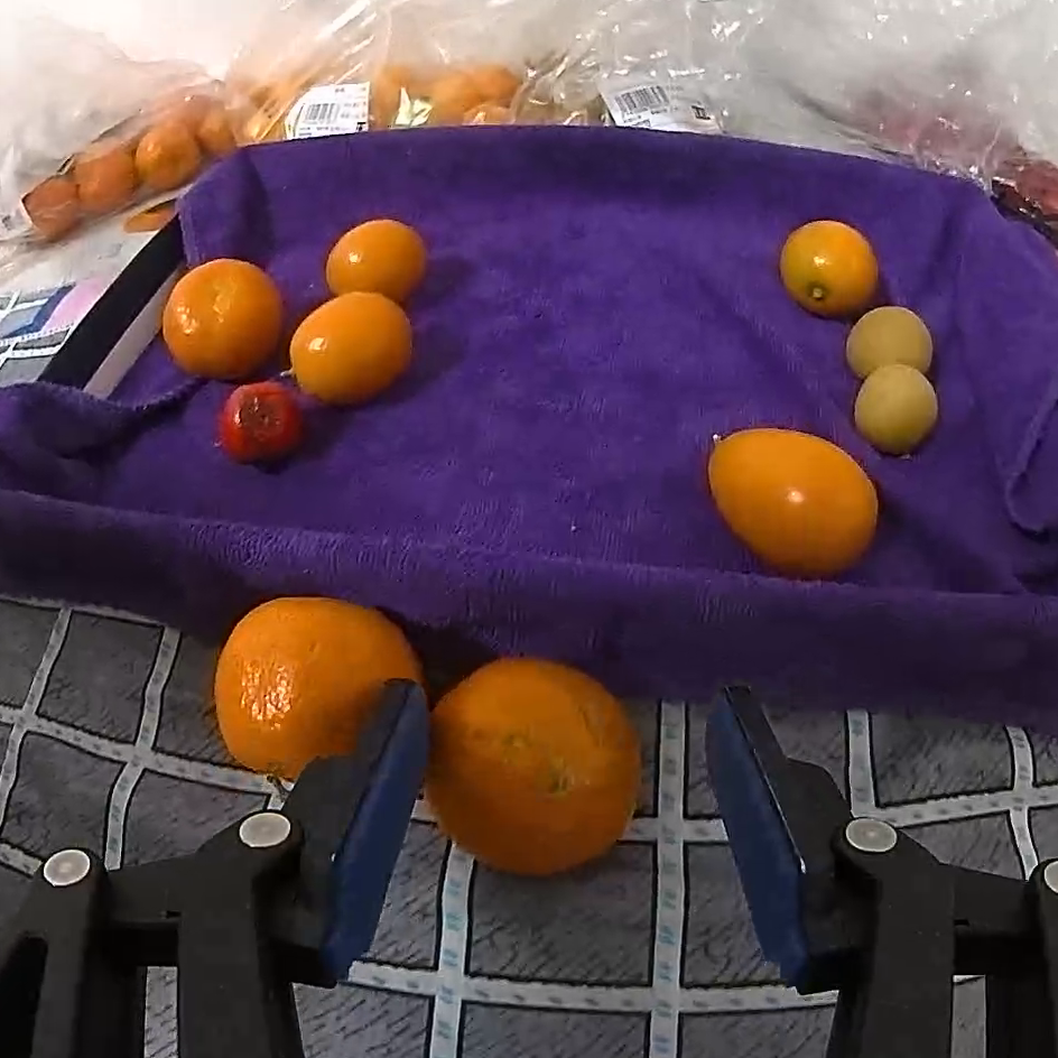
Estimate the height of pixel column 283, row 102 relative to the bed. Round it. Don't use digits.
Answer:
one inch
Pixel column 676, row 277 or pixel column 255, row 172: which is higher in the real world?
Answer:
pixel column 255, row 172
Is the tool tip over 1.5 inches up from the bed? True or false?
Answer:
false
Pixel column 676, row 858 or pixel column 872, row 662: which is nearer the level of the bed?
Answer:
pixel column 676, row 858
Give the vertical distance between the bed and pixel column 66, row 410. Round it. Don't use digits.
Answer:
one inch
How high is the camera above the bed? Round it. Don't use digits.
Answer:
six inches
